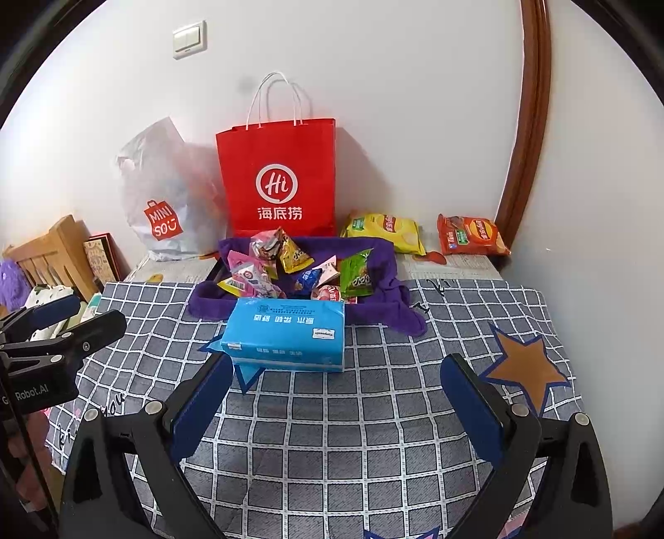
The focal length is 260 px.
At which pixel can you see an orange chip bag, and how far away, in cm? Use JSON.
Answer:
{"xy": [471, 234], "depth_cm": 56.0}

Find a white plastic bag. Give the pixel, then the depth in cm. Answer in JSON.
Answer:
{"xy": [166, 199], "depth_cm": 41.9}

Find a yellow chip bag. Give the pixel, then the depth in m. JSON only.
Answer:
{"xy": [382, 230], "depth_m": 0.549}

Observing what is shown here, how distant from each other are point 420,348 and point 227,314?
0.975 feet

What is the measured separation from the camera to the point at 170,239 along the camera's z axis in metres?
0.484

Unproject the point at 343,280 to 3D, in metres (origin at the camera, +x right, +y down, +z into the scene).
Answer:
(0.010, -0.004, 0.408)

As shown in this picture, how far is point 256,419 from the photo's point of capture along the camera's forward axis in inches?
10.40

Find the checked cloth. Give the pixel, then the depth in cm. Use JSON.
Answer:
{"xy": [394, 415], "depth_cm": 27.3}

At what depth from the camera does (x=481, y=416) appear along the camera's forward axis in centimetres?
6.7

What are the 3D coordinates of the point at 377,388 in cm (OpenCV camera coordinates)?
(5.1, 13.4, 30.4)

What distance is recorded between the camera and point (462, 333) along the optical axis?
14.53 inches

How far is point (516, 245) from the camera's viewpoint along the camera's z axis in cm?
57.2

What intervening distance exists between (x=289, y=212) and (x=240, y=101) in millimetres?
285

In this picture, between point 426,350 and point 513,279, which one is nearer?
point 426,350

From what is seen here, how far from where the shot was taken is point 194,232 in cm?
48.7

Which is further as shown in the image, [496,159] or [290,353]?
[496,159]

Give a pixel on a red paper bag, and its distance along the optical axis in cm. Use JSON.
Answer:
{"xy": [278, 178], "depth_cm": 45.4}

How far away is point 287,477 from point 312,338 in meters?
0.166

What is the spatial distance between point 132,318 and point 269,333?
1.043 feet

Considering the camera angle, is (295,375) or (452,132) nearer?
(295,375)

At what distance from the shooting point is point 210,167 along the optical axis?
51.5 cm

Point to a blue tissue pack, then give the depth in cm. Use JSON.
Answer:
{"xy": [286, 332], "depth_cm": 30.3}

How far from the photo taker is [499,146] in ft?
1.569
